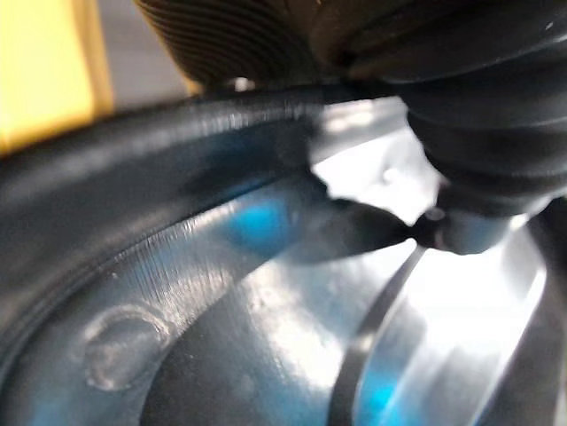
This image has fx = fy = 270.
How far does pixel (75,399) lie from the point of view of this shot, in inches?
Approx. 2.5 inches.

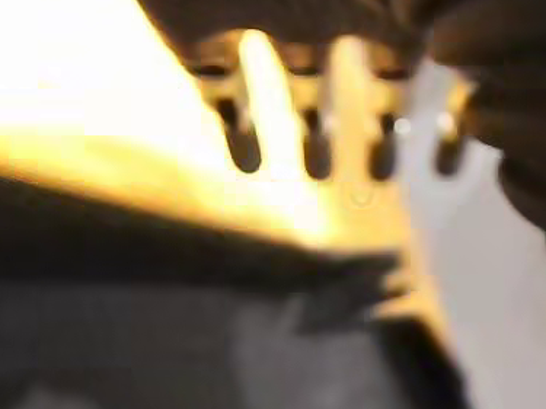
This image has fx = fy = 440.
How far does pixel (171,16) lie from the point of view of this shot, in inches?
Approx. 3.8 inches.

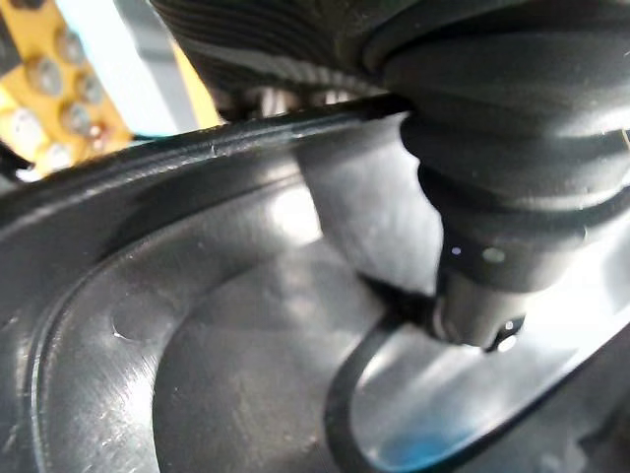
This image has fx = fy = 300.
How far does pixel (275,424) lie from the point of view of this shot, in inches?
Approx. 4.0 inches.

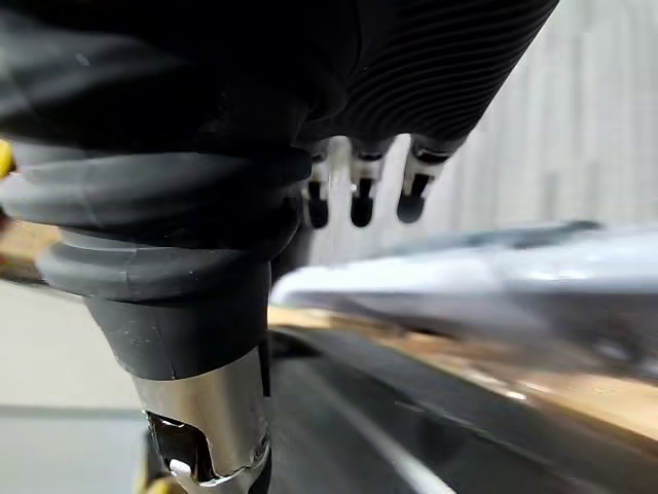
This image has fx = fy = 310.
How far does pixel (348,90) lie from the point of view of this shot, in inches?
Approx. 3.0 inches.

